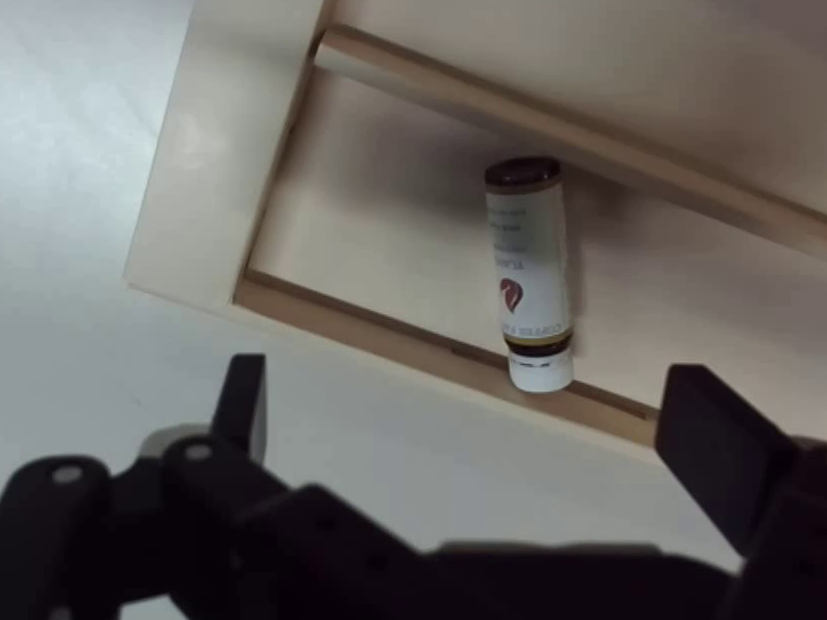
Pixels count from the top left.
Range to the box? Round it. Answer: Depth: 0.24 metres.
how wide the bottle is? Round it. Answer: About 0.02 metres, judging by the image.
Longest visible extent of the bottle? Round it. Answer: Looks like 0.08 metres.
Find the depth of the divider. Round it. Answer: I'd say 0.23 metres.
